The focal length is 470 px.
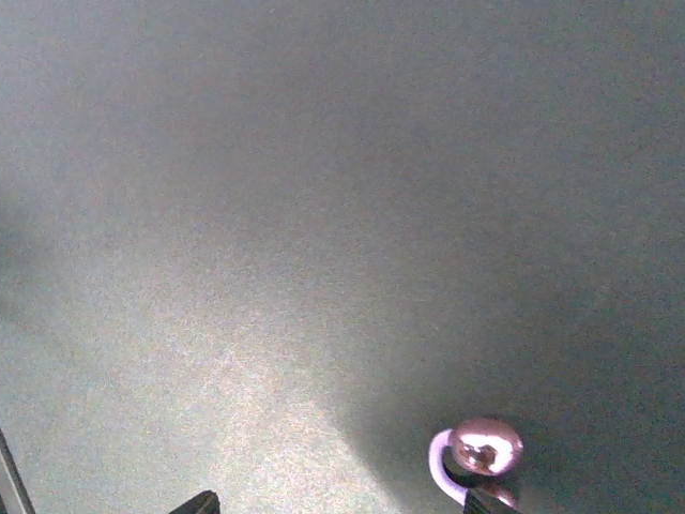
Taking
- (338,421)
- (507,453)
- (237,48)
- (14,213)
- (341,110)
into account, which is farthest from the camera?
(14,213)

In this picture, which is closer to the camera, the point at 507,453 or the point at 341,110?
the point at 507,453

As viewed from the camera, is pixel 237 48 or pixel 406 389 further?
pixel 237 48

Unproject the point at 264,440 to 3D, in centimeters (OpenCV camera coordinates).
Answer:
(-2.6, 6.2, 15.6)

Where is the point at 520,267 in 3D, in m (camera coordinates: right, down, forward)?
(0.053, 0.003, 0.140)

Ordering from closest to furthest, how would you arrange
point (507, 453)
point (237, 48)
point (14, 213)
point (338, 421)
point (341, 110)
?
point (507, 453) → point (338, 421) → point (341, 110) → point (237, 48) → point (14, 213)

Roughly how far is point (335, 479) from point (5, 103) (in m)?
0.252

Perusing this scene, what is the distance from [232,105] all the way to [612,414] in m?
0.169

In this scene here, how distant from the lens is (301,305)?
0.162m

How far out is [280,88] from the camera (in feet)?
0.598

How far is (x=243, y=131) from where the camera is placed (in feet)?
0.605

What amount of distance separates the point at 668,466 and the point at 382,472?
7.6 centimetres

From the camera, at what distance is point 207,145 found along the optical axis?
18.9cm

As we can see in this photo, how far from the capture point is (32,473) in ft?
0.613

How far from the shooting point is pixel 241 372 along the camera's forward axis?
164 mm

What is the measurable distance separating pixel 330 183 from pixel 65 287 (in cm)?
12.9

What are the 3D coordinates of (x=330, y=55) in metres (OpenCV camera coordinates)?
(-0.005, -0.077, 0.177)

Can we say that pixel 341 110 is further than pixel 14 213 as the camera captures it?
No

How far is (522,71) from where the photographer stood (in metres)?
0.152

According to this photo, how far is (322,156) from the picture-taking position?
170 millimetres

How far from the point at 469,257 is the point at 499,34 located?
7.7cm

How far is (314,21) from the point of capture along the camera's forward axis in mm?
183

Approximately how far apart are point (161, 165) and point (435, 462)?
15.6 centimetres
